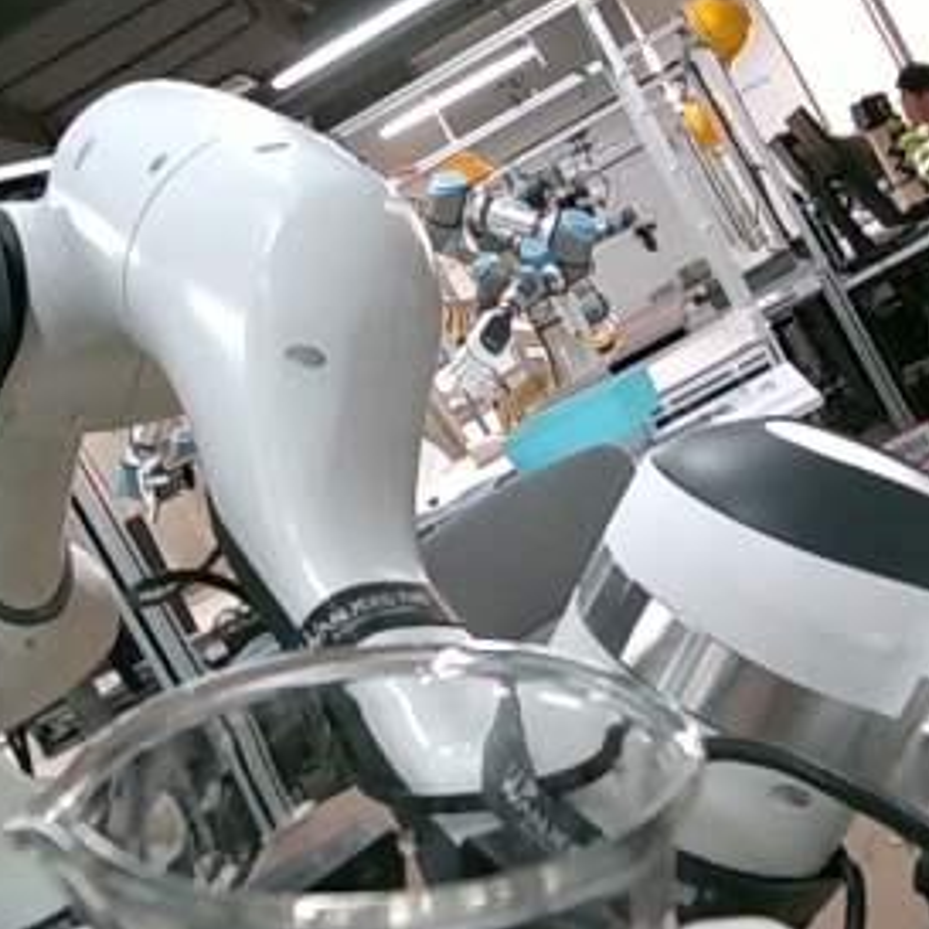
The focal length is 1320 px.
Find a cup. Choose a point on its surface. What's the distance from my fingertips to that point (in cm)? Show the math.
Where the fingertips would meet: pixel (441, 845), depth ≈ 16.4 cm
Cup: pixel (304, 913), depth ≈ 9.7 cm
Forward = object depth - fingertip depth = 9.7 - 16.4 = -6.7 cm
Right of the fingertips ≈ -0.6 cm
Down from the fingertips ≈ -1.9 cm
Distance = sqrt(forward^2 + right^2 + down^2) = sqrt((-6.7)^2 + (-0.6)^2 + (-1.9)^2) = 7.0 cm
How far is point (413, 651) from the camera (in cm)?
14.8
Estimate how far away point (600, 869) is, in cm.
10.4
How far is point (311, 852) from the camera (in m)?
0.140
